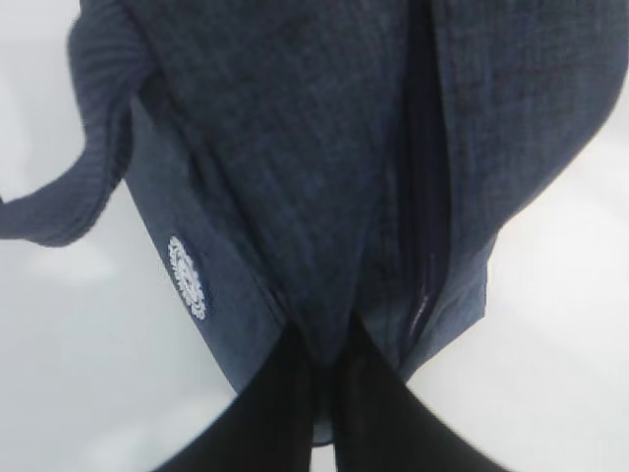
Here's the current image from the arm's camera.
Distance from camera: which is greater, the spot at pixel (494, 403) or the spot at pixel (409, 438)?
spot at pixel (494, 403)
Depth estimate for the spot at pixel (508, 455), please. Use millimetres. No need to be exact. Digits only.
214
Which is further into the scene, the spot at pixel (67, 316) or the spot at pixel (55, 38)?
spot at pixel (55, 38)
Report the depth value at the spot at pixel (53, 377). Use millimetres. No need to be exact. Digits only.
225
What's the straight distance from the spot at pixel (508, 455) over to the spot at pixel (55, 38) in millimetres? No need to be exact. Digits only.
347
